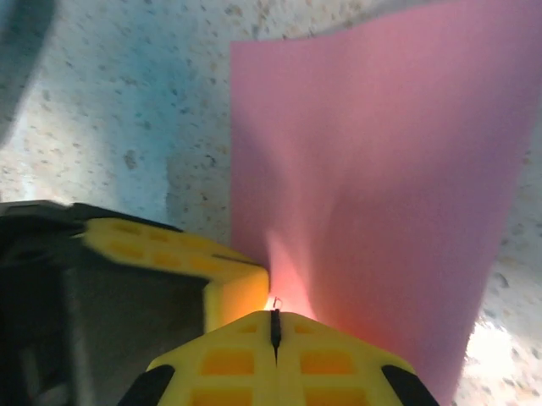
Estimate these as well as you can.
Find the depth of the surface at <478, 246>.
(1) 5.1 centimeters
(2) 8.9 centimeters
(2)
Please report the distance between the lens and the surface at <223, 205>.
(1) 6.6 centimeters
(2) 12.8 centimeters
(2)
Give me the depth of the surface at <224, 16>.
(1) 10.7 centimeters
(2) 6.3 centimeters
(1)
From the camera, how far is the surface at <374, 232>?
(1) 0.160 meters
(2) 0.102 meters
(2)
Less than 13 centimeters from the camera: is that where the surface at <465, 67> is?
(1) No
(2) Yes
(2)
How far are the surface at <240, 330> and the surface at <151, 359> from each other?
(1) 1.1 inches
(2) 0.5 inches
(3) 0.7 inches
(1)
